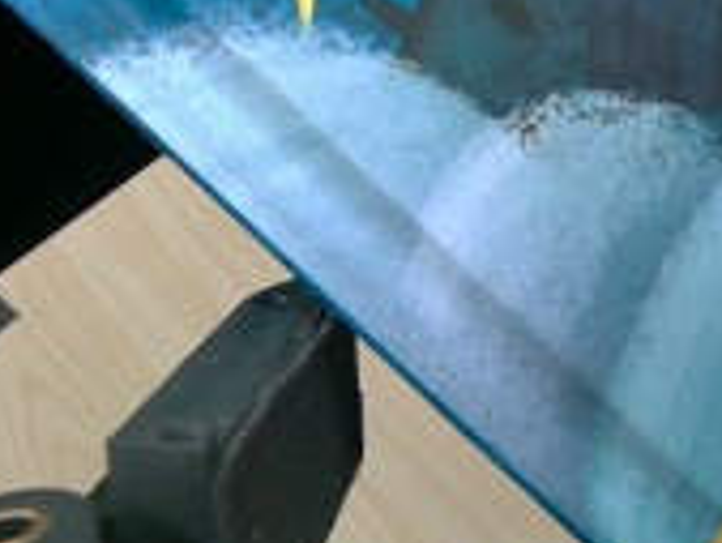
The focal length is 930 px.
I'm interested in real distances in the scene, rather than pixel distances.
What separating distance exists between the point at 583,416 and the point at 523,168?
0.89 inches

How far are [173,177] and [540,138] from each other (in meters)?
0.359

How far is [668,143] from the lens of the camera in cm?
8.0

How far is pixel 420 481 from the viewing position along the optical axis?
10.64 inches

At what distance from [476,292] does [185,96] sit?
0.031 metres

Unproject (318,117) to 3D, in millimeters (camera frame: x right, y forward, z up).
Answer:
(-3, 85, 14)

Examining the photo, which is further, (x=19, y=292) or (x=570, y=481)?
(x=19, y=292)

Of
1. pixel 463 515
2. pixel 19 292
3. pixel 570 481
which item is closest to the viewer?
pixel 570 481

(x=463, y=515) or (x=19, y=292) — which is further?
(x=19, y=292)

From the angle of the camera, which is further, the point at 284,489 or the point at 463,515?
the point at 463,515

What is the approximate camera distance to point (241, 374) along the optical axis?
78 mm

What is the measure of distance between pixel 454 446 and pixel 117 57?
0.203 meters

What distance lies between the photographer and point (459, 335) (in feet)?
0.268

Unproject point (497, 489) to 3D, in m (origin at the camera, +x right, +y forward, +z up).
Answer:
(0.038, 0.257, -0.061)

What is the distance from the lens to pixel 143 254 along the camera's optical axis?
397mm

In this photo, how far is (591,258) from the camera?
0.080 metres

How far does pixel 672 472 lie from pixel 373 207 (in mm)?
35

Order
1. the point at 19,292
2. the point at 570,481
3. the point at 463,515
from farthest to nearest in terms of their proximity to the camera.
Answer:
1. the point at 19,292
2. the point at 463,515
3. the point at 570,481

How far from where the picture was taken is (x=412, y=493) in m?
0.269

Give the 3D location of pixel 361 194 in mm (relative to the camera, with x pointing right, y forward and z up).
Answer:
(0, 84, 7)

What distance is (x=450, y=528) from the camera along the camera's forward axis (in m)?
0.256

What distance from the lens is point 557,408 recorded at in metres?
0.080
